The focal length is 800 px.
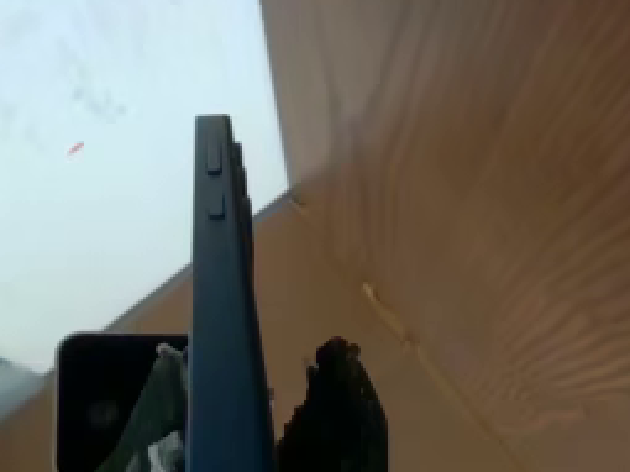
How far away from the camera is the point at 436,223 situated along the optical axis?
558 millimetres

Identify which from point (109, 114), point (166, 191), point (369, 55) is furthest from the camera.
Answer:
point (166, 191)

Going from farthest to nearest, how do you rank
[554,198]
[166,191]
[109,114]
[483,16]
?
[166,191], [109,114], [554,198], [483,16]

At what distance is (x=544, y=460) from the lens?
721 millimetres

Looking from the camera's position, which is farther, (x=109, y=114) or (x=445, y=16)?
(x=109, y=114)

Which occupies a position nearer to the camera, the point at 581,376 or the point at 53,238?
the point at 581,376

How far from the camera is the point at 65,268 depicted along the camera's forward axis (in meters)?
0.710

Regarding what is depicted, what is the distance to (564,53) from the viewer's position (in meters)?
0.317

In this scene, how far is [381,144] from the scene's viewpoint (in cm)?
55.0

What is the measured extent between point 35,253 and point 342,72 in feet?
0.995

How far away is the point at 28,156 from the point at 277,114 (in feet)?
0.847

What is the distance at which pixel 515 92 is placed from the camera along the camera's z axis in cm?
36.6

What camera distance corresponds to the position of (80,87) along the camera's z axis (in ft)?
1.706

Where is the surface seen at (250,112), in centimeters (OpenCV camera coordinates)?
(-5.7, -10.6, 70.0)

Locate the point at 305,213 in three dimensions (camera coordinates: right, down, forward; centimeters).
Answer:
(-1.3, -2.4, 90.5)

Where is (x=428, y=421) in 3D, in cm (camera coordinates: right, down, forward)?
(11.6, 19.4, 84.6)

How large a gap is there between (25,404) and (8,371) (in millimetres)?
42

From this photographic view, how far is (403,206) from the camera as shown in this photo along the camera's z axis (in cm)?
59.6

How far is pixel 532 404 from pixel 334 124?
267 millimetres

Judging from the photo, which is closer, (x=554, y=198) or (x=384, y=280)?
(x=554, y=198)

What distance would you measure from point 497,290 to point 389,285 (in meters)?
0.254

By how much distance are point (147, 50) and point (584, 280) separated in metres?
0.309

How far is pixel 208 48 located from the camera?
1.902ft
